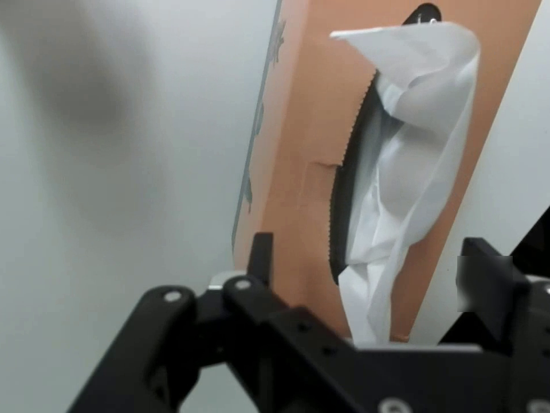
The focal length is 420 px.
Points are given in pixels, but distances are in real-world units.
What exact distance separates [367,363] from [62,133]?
309 millimetres

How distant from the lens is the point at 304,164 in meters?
0.219

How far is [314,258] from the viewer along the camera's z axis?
0.241 m

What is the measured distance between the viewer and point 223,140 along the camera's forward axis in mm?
337

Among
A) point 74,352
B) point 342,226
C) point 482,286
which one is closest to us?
point 482,286

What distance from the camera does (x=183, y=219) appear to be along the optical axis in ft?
1.174

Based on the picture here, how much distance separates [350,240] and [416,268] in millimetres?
48

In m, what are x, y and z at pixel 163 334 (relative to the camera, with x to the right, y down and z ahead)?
(-0.026, 0.030, 0.098)

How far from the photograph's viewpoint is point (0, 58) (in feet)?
0.969

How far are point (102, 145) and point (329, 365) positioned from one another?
11.55 inches

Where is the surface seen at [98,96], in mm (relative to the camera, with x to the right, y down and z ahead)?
(-128, -81, 313)

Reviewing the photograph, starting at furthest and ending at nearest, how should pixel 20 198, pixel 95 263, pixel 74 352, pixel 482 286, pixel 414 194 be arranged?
pixel 74 352 → pixel 95 263 → pixel 20 198 → pixel 414 194 → pixel 482 286

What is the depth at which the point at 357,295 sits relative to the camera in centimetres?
21.9

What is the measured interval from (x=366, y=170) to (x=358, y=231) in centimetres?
3.4

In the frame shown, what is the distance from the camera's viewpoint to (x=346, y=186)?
233mm

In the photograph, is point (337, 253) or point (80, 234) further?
point (80, 234)

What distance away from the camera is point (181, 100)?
1.055 feet

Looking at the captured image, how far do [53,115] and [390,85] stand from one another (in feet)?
0.802

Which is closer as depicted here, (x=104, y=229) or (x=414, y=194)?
(x=414, y=194)

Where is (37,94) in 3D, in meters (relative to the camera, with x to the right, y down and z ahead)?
(-0.169, -0.079, 0.307)

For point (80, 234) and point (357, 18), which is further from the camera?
point (80, 234)

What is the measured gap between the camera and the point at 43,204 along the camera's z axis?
33.7cm

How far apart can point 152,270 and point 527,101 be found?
35.9 cm
